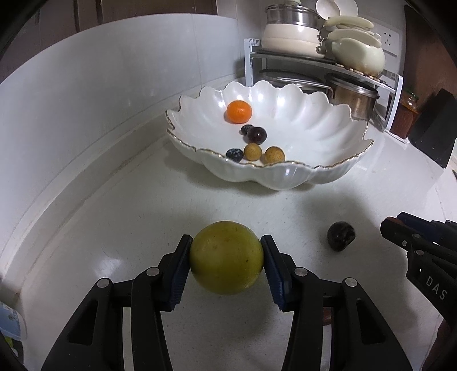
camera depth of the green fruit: 8.6 cm
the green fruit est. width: 4.2 cm
